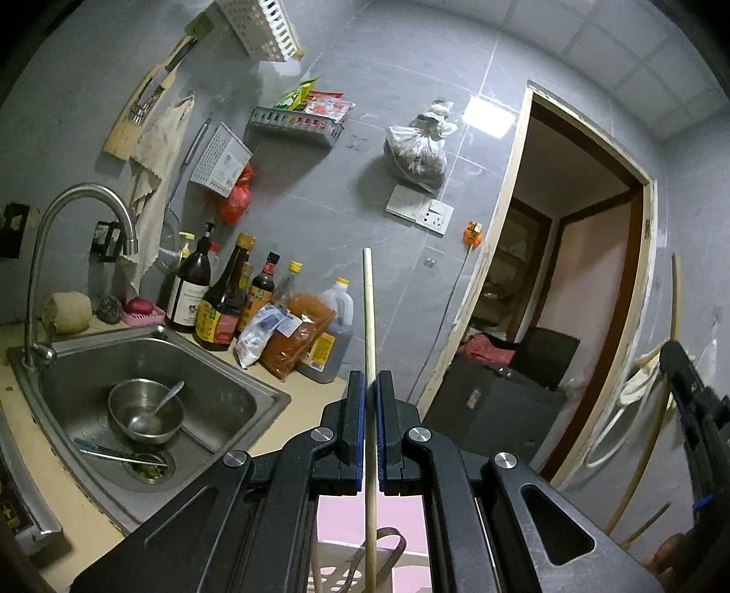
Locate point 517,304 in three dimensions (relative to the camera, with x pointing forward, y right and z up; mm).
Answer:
(1931, 1160, 27)

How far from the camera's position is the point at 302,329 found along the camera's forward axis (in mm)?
619

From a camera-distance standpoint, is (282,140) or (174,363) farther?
(282,140)

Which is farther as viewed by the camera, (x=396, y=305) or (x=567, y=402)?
(x=567, y=402)

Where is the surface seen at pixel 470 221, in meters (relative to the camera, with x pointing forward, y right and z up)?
(0.714, 0.288, 0.237)

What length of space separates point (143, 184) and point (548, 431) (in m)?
1.762

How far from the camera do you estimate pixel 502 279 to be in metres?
1.987

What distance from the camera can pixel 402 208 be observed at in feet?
2.335

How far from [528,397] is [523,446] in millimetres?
277

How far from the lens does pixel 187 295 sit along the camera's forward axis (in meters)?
0.537

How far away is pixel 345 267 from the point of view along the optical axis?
735 millimetres

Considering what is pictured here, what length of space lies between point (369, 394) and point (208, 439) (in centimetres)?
51.9

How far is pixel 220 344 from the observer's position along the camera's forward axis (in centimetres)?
56.0

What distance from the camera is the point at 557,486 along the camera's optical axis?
0.735 meters

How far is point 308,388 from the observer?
1.970 feet

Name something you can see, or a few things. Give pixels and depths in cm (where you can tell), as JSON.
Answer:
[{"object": "sink", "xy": [256, 392], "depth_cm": 48.1}, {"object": "steel bowl", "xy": [146, 411], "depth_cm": 40.9}, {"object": "pale chopstick", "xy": [368, 319]}, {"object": "white slotted utensil basket", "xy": [336, 559]}, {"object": "beige worktop", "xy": [310, 406], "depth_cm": 52.0}, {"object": "spoon", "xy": [168, 398], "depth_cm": 44.8}]

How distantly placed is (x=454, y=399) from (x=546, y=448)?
583mm

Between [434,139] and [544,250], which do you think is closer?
[434,139]
